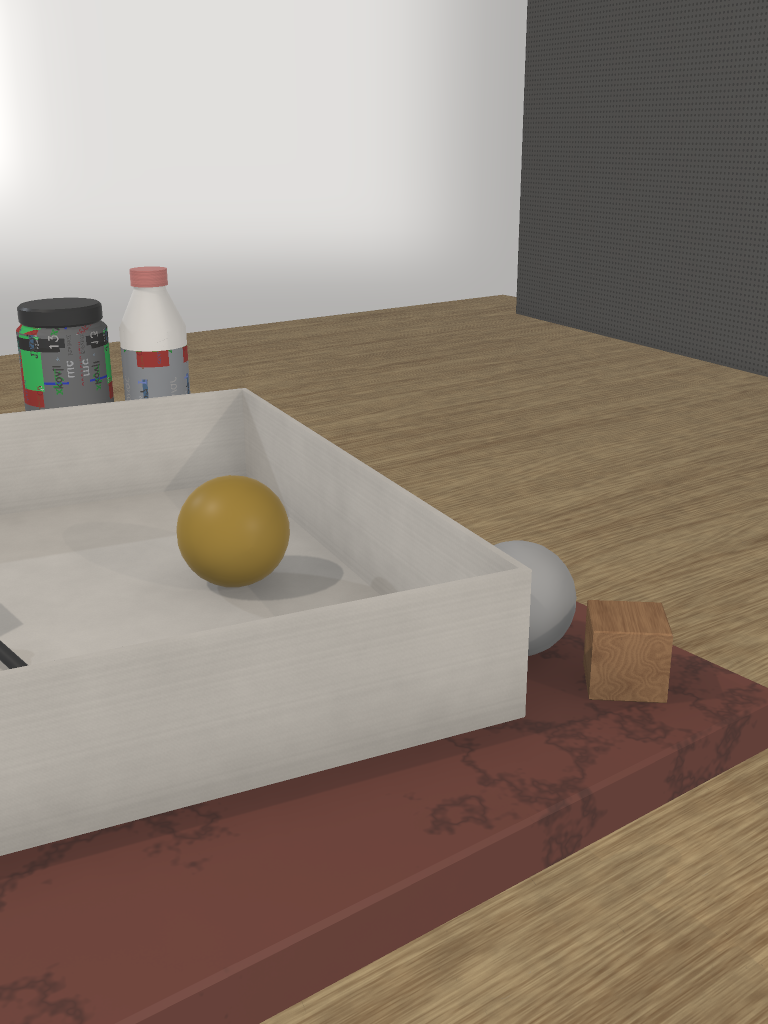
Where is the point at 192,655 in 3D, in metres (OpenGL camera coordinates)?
(-0.075, -0.056, -0.420)

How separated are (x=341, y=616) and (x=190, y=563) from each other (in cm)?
20.2

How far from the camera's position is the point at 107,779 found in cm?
42.1

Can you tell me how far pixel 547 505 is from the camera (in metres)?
3.005

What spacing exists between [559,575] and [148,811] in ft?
0.755

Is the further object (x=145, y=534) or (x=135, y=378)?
(x=135, y=378)

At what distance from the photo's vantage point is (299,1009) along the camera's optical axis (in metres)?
1.289

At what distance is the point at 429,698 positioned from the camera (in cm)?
47.8

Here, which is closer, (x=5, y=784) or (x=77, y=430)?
(x=5, y=784)

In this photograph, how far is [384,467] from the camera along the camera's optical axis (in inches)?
131.83

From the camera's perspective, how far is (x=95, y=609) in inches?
24.18

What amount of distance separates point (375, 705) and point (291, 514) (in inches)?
12.07

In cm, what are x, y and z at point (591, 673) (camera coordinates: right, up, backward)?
(9.9, -7.7, -51.5)

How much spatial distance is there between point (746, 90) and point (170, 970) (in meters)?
4.716

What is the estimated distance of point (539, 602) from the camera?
531 mm

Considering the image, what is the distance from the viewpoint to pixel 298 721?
1.480 ft

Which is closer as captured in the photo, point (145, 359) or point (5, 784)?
point (5, 784)
